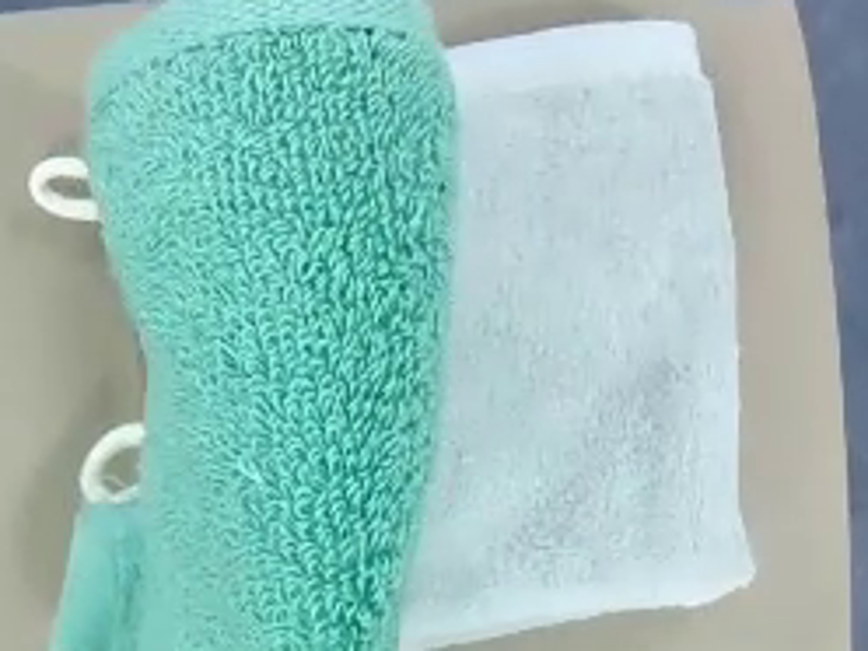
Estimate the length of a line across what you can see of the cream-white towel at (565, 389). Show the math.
True size ~ 18.7 cm
Edges: (545, 33), (578, 617)
Size in pixels = sqrt((578 - 545)**2 + (617 - 33)**2) = 585 px
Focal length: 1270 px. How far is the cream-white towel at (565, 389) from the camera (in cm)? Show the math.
Depth = focal length * true size / size in pixels = 1270 * 18.7 / 585 = 40.6 cm
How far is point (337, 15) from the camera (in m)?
0.133
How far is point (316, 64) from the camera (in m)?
0.132
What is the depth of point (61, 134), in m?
0.377
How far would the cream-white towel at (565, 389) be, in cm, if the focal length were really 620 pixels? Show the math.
Depth = focal length * true size / size in pixels = 620 * 18.7 / 585 = 19.8 cm
